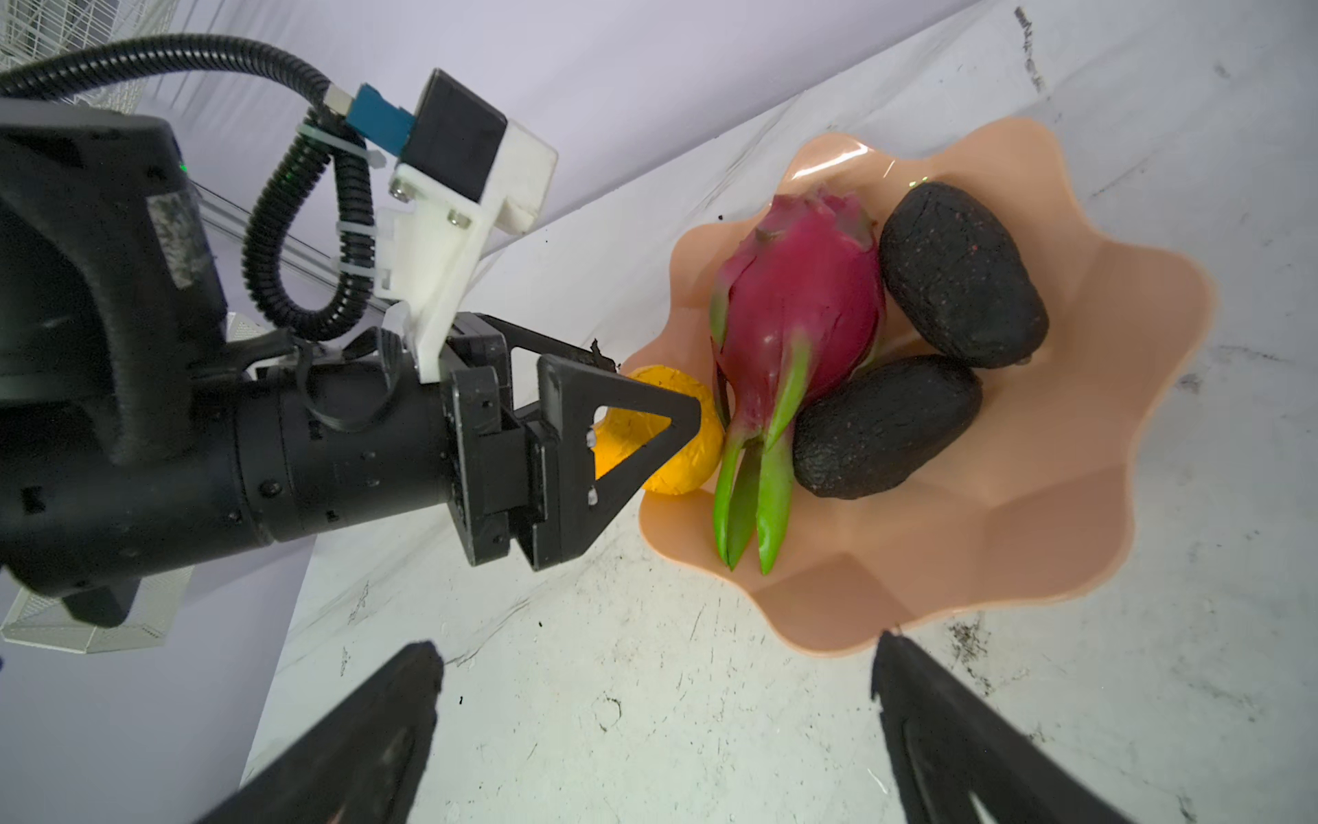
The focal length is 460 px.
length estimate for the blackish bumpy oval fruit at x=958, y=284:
8.9 cm
